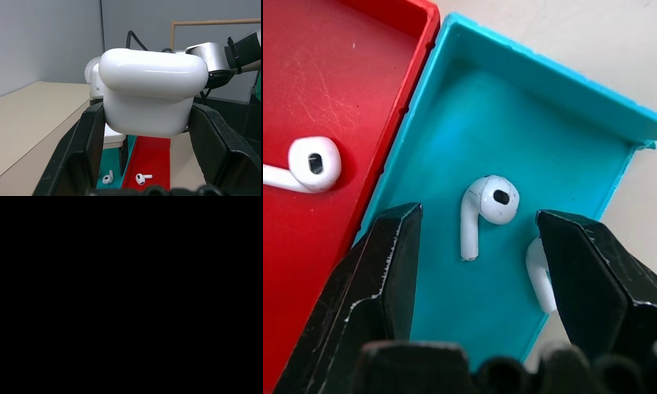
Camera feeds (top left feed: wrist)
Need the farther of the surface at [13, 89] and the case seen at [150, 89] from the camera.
the surface at [13, 89]
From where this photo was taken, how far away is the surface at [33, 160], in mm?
311 mm
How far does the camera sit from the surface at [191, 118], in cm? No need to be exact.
9 cm
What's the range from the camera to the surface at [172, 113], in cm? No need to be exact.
9 cm
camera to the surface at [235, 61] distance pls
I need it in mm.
268 mm
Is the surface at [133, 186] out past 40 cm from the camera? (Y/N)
N
